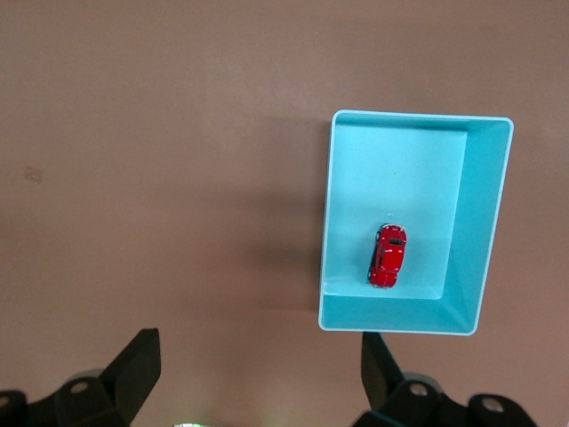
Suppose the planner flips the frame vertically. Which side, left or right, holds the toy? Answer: Right
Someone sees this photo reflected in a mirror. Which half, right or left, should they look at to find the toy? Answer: Left
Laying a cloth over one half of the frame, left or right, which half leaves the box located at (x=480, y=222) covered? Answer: Right
